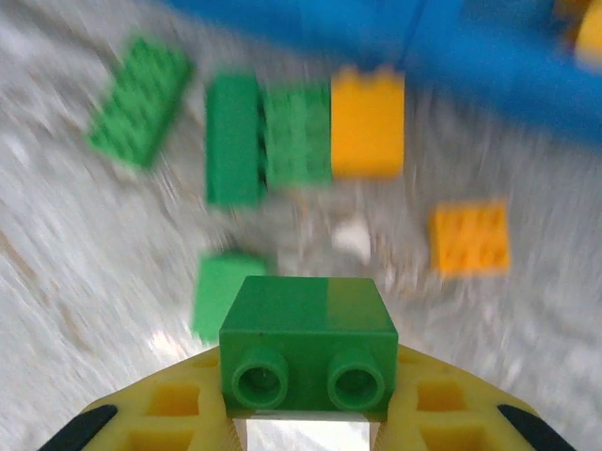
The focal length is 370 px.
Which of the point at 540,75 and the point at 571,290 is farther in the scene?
the point at 571,290

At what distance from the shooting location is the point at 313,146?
175 millimetres

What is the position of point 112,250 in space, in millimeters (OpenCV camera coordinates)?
(-108, 14, 207)

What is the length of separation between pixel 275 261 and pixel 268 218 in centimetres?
2.3

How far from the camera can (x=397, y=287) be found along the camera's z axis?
191mm

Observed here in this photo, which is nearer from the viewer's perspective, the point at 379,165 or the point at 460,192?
the point at 379,165

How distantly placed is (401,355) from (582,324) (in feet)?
0.51

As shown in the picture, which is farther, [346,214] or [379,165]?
[346,214]

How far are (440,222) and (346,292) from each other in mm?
104

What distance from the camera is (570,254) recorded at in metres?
0.18

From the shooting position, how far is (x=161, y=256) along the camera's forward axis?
0.670ft

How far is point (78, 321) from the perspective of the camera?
0.21m

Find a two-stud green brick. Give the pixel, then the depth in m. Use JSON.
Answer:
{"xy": [308, 329], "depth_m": 0.066}

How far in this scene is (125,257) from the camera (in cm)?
20.6

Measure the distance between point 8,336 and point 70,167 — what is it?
10.7cm

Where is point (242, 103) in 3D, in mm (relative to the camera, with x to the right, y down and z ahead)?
(-27, -55, 166)

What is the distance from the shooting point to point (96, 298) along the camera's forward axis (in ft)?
0.68

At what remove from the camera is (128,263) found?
20.6 cm
